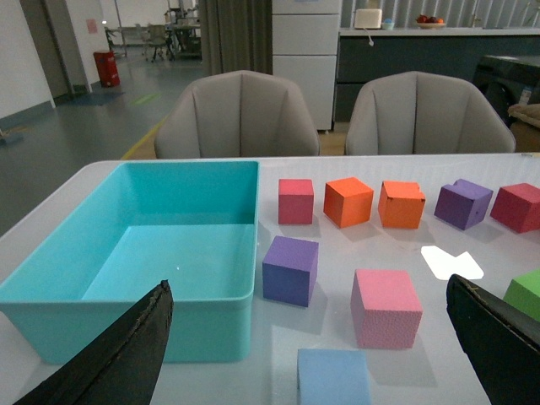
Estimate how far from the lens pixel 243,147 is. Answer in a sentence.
The estimated depth of pixel 243,147 from the camera is 106.7 centimetres.
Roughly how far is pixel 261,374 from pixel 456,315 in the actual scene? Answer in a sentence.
distance from pixel 261,374 to pixel 456,315 is roughly 29.5 centimetres
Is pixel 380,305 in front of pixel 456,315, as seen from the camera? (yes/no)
no
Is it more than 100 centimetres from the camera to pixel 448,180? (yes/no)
no
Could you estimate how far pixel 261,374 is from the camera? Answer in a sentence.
Relative to the camera, pixel 261,374 sits at a depth of 34.7 centimetres.
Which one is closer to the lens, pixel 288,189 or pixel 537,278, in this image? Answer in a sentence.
Of pixel 288,189 and pixel 537,278, the one in front from the camera's view is pixel 537,278.
